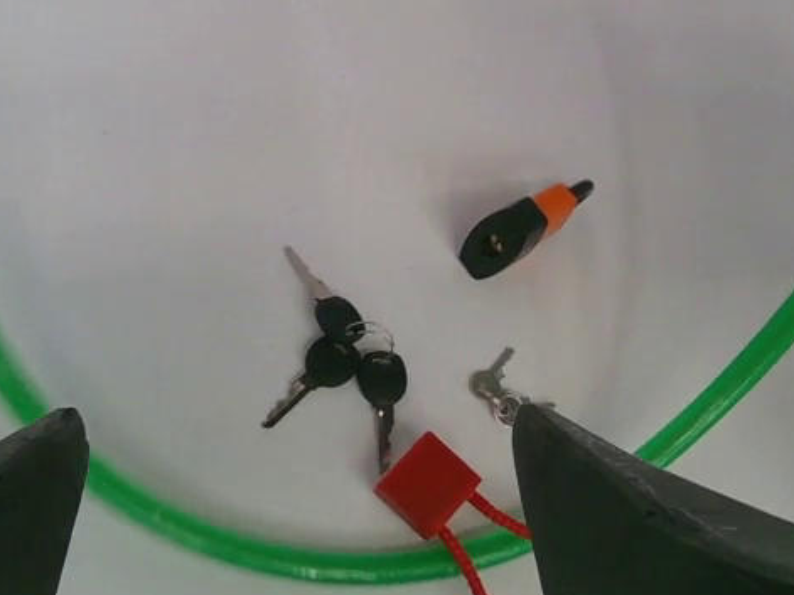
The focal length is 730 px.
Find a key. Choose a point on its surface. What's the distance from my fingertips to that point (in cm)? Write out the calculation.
Where the fingertips would meet: pixel (298, 425), depth ≈ 14.9 cm
Key: pixel (332, 358), depth ≈ 31.6 cm
Forward = object depth - fingertip depth = 31.6 - 14.9 = 16.7 cm
Right of the fingertips ≈ 1.2 cm
Down from the fingertips ≈ -0.9 cm
Total distance = √(forward² + right² + down²) = √(16.7² + 1.2² + (-0.9)²) = 16.8 cm
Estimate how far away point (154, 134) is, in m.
0.34
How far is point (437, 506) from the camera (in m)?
0.29
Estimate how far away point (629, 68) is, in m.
0.43
